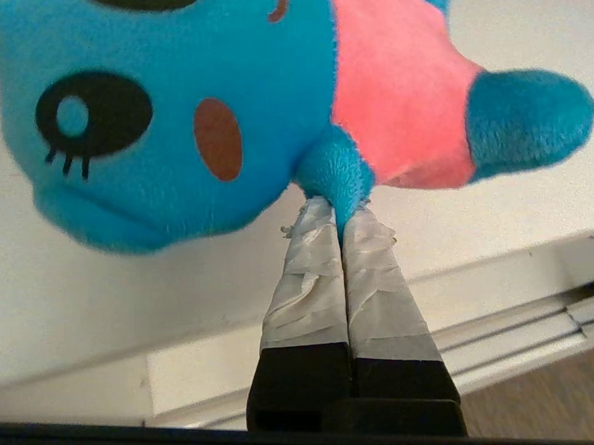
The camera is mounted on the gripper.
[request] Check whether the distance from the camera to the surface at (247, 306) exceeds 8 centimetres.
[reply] yes
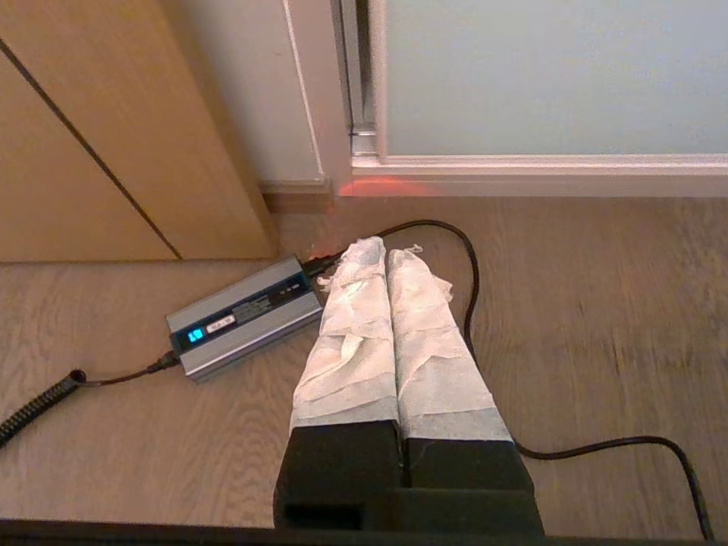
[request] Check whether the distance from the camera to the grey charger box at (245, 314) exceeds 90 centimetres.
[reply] no
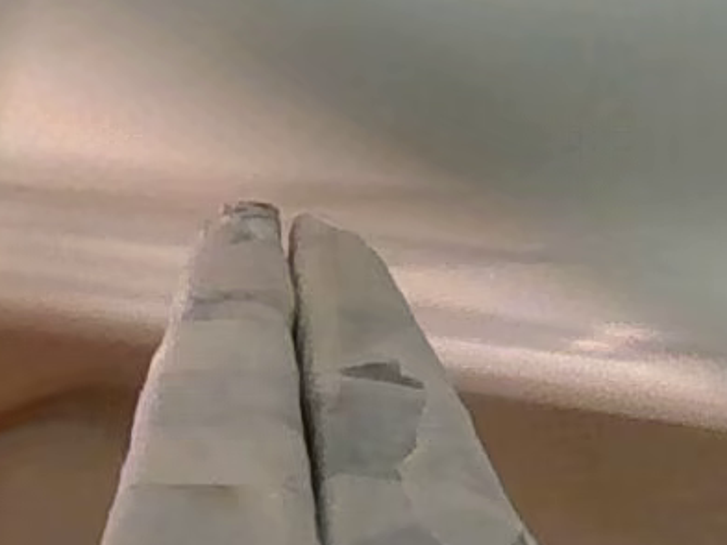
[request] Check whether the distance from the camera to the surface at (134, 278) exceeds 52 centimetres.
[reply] yes
